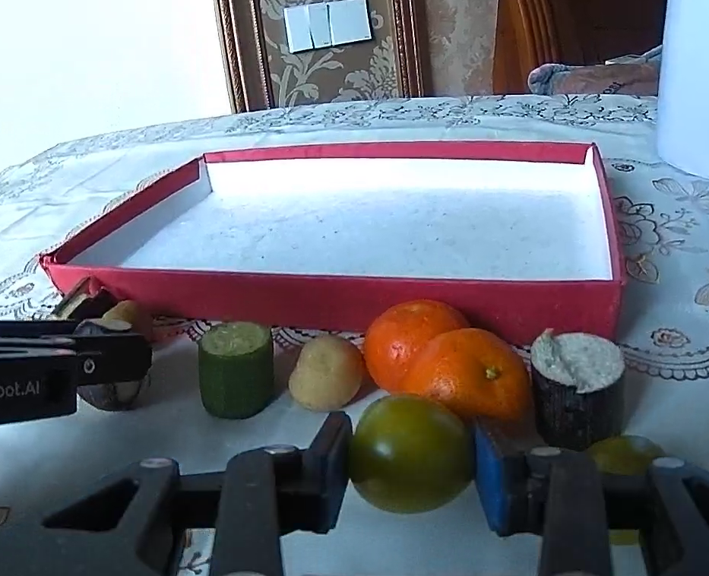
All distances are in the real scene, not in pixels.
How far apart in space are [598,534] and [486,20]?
138.4 cm

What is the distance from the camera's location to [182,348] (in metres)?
0.276

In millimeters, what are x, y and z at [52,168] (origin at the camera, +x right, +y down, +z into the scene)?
(-428, -165, 704)

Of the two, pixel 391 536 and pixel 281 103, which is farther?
pixel 281 103

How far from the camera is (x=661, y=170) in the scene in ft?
1.288

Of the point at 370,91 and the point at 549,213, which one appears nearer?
the point at 549,213

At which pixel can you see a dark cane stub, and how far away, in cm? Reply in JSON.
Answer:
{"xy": [580, 387], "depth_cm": 17.1}

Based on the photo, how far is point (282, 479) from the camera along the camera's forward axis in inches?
3.83

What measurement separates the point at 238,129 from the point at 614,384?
0.615 metres

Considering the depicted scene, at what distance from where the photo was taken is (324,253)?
13.41 inches

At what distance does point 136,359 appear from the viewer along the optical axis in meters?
0.222

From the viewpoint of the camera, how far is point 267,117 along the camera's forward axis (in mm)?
728

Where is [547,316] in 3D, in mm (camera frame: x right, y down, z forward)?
(79, 12, 224)

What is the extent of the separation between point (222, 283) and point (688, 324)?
22.2cm

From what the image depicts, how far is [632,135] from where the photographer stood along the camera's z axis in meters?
0.478

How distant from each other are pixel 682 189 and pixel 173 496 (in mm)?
394

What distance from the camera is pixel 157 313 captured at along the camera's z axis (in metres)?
0.300

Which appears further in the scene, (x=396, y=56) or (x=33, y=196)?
(x=396, y=56)

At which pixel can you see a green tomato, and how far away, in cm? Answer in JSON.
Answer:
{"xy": [410, 452], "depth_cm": 12.3}

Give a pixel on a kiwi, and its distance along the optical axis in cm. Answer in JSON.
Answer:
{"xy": [325, 372], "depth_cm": 21.4}
